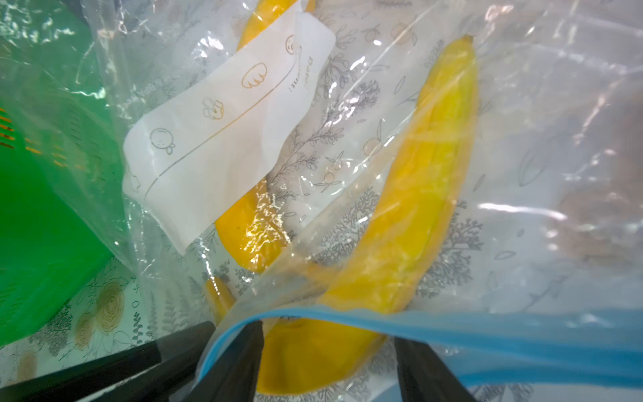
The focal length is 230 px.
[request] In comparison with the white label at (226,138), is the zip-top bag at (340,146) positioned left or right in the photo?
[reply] right
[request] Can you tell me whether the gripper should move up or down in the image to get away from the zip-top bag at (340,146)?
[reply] down
